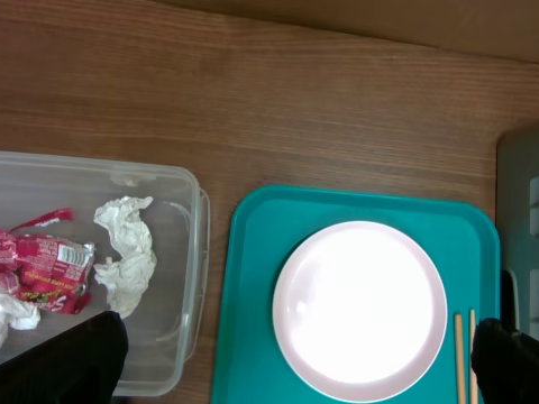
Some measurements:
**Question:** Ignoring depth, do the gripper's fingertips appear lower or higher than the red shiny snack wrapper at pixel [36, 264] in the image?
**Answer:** Lower.

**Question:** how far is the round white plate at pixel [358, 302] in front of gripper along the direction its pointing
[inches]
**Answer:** About 9.5 inches.

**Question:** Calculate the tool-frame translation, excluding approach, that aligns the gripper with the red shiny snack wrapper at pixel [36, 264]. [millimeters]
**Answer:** Left by 267 millimeters, down by 145 millimeters.

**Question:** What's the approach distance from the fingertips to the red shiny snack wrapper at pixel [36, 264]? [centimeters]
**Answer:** About 22.9 centimeters.

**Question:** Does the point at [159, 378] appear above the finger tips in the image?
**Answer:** Nope.

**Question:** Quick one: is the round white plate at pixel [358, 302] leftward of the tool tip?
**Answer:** Nope.

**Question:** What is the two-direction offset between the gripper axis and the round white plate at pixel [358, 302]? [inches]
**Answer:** Right by 2.5 inches, down by 8.0 inches.

